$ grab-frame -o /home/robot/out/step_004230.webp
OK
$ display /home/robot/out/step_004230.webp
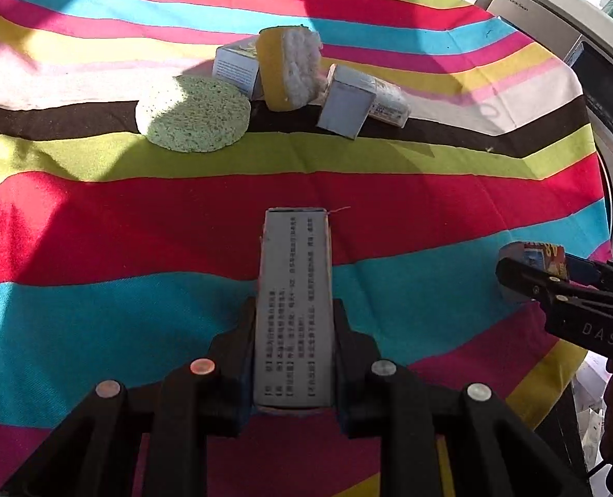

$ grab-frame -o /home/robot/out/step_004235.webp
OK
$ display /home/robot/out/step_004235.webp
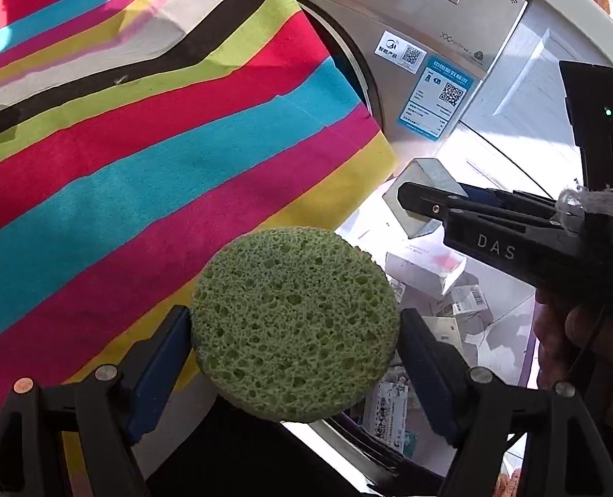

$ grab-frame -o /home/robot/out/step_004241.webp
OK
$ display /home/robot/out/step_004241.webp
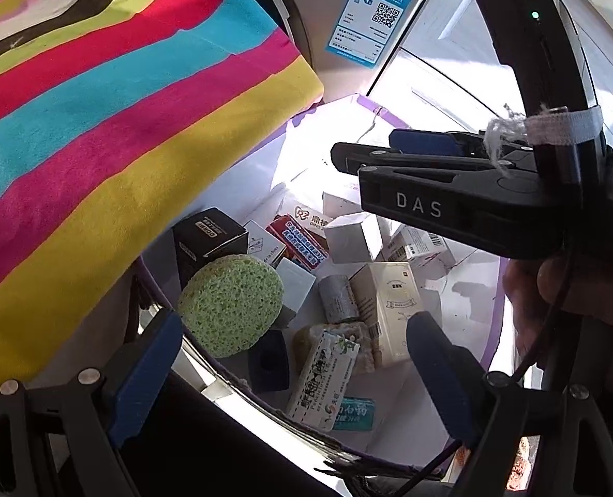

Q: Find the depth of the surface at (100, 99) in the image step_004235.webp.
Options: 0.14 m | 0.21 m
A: 0.21 m
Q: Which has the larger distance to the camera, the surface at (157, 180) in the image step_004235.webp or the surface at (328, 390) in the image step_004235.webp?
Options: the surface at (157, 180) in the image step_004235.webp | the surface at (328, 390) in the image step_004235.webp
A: the surface at (157, 180) in the image step_004235.webp
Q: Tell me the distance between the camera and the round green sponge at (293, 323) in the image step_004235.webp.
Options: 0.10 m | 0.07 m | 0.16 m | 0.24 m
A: 0.10 m
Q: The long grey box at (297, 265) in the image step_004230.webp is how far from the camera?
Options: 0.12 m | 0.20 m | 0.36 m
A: 0.12 m
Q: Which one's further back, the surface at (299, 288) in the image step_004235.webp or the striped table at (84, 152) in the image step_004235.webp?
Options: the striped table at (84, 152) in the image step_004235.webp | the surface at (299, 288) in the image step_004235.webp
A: the striped table at (84, 152) in the image step_004235.webp
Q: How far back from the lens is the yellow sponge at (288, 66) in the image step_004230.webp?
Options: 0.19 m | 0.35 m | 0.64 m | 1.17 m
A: 0.19 m
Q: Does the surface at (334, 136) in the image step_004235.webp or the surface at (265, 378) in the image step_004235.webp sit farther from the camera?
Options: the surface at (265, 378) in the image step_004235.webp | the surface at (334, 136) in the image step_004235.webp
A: the surface at (334, 136) in the image step_004235.webp
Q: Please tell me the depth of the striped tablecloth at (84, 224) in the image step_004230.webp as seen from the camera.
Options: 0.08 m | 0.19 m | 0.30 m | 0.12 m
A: 0.12 m
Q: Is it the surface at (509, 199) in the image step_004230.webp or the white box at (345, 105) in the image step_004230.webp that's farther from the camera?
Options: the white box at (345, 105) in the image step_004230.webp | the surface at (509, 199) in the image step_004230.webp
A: the surface at (509, 199) in the image step_004230.webp
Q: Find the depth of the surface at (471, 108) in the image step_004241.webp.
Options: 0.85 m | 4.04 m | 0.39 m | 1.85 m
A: 0.39 m
